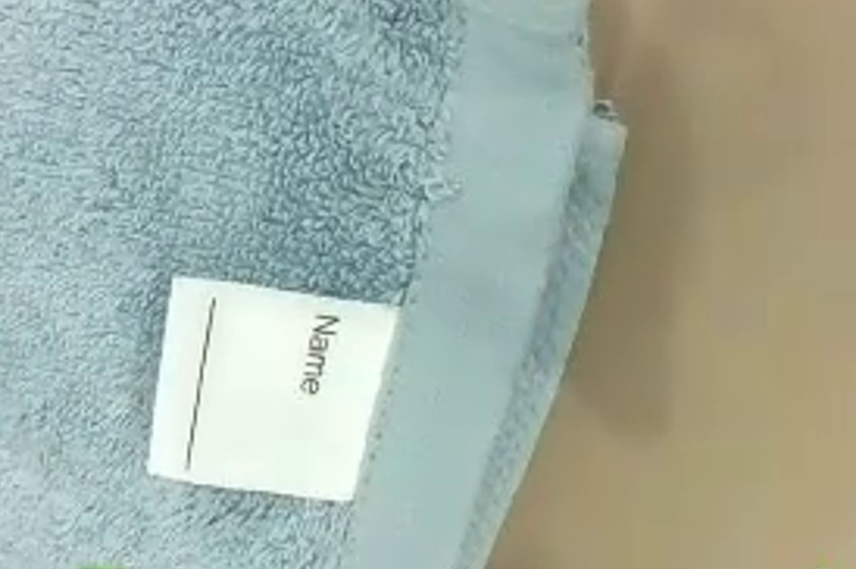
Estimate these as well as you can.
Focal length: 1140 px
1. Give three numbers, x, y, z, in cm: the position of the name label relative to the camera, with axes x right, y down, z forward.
[-3.0, 1.9, 16.7]
